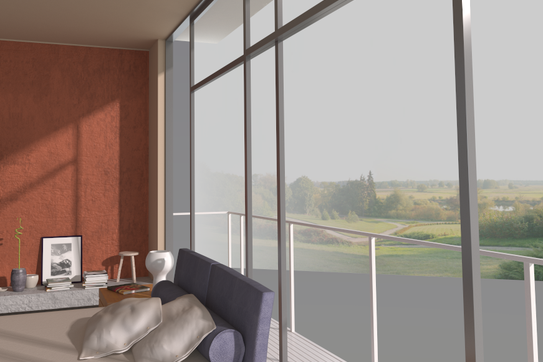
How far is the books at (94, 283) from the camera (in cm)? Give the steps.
Endpoints: (82, 285), (107, 282)
Actual size ~ 28.8 cm
Size in the image = sqrt((107 - 82)**2 + (285 - 282)**2) = 25 px
Focal length ~ 550 px
Distance from the camera = focal length * actual size / size in the image = 550 * 28.8 / 25 = 633.6 cm
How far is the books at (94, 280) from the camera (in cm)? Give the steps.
Endpoints: (84, 281), (107, 279)
Actual size ~ 26.8 cm
Size in the image = sqrt((107 - 84)**2 + (281 - 279)**2) = 23 px
Distance from the camera = focal length * actual size / size in the image = 550 * 26.8 / 23 = 640.9 cm
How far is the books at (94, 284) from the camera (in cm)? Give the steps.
Endpoints: (82, 285), (107, 283)
Actual size ~ 28.5 cm
Size in the image = sqrt((107 - 82)**2 + (285 - 283)**2) = 25 px
Distance from the camera = focal length * actual size / size in the image = 550 * 28.5 / 25 = 627.0 cm
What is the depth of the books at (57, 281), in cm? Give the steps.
Endpoints: (46, 282), (71, 280)
Actual size ~ 27.6 cm
Size in the image = sqrt((71 - 46)**2 + (282 - 280)**2) = 25 px
Distance from the camera = focal length * actual size / size in the image = 550 * 27.6 / 25 = 607.2 cm
